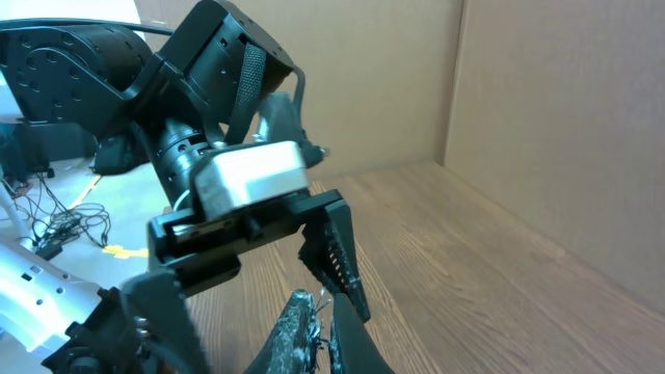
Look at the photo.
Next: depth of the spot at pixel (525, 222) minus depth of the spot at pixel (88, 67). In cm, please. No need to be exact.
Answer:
55 cm
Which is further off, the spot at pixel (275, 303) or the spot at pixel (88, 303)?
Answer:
the spot at pixel (275, 303)
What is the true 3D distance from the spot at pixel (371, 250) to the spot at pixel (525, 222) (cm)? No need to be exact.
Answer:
37 cm
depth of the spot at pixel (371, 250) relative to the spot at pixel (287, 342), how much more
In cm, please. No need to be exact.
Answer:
63 cm
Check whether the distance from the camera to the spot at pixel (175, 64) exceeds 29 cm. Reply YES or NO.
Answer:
NO
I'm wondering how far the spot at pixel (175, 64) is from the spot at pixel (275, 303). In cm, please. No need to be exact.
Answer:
45 cm
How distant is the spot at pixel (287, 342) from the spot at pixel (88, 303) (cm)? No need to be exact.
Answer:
37 cm
